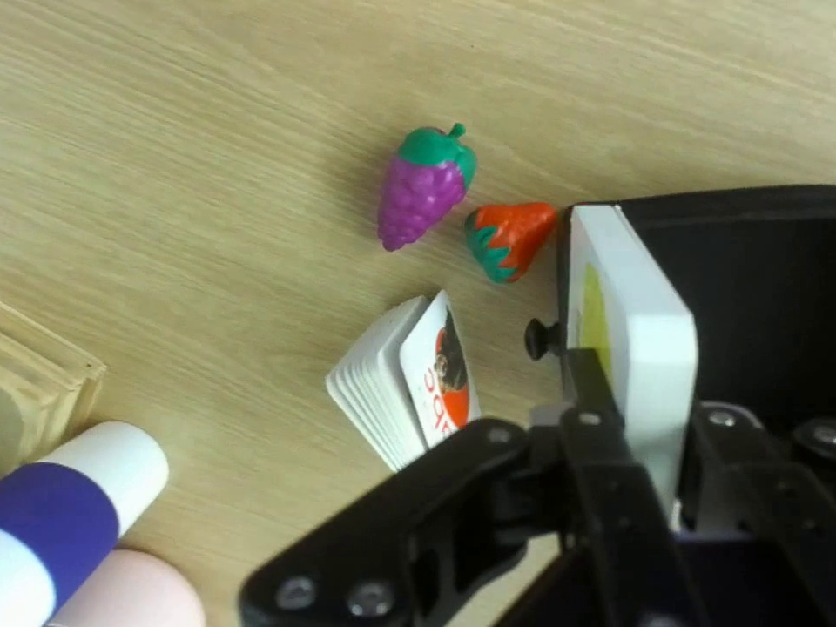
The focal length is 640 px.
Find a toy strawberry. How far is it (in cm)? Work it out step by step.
Position in the image: (514, 236)
Opposite edges: (467, 245), (546, 241)
Span in the image = √((546 − 467)² + (245 − 241)²) = 79 px
Actual span ≈ 4.4 cm
Distance = focal length × actual span ÷ span in the image = 640 × 4.4 ÷ 79 = 35.6 cm
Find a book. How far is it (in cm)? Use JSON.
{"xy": [639, 287], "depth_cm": 14.8}
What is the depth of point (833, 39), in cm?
32.4
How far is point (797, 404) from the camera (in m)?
0.389
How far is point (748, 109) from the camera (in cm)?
34.0
